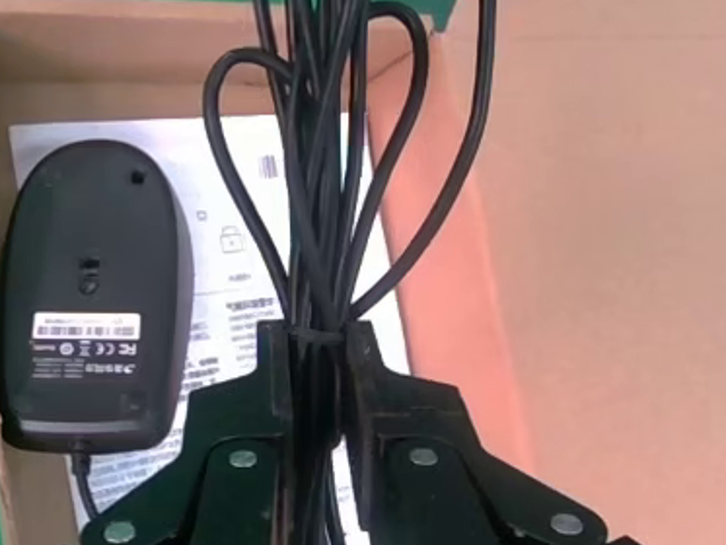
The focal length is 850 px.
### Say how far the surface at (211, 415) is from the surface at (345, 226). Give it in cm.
Straight line: 4.3cm.

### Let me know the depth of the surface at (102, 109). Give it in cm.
The depth is 30.3cm.

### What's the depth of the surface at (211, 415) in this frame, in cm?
Roughly 12.3cm from the viewpoint.

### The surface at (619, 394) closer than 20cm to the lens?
no

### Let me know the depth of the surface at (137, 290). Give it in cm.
I'd say 27.0cm.

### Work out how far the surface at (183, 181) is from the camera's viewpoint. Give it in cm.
Close to 31.4cm.

